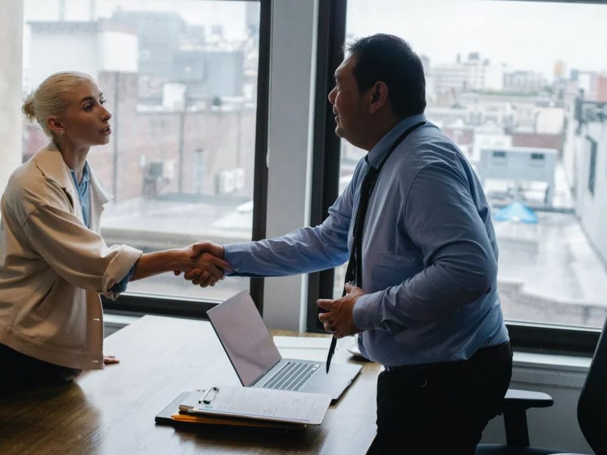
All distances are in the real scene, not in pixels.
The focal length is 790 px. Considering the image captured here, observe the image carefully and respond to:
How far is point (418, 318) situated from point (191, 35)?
6.57 ft

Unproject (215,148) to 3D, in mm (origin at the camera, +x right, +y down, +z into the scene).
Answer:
(-367, -330, 3292)

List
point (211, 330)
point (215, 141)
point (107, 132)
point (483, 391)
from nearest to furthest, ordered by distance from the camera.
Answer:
point (483, 391), point (107, 132), point (211, 330), point (215, 141)

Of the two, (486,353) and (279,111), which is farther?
(279,111)

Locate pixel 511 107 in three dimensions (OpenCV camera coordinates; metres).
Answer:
(0.80, -0.46, 3.03)

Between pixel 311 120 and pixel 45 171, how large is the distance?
4.16ft

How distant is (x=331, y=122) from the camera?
3132mm

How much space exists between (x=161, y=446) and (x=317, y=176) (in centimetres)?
164

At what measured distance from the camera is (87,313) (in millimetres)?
2104

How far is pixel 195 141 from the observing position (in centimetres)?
330

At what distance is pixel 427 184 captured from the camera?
5.42 ft

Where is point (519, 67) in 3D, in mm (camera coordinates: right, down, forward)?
(827, -614, 3025)

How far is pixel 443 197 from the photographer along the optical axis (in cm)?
163

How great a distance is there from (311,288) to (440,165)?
160 cm

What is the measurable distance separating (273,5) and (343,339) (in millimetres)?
1291

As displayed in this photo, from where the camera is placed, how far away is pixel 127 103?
3349 mm

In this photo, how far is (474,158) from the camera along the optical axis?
10.2 feet

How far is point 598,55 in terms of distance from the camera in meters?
2.96

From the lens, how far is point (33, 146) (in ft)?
11.5

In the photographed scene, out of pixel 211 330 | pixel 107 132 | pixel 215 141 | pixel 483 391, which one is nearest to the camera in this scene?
pixel 483 391

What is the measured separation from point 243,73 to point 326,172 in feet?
1.77

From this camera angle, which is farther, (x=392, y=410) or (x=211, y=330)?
(x=211, y=330)
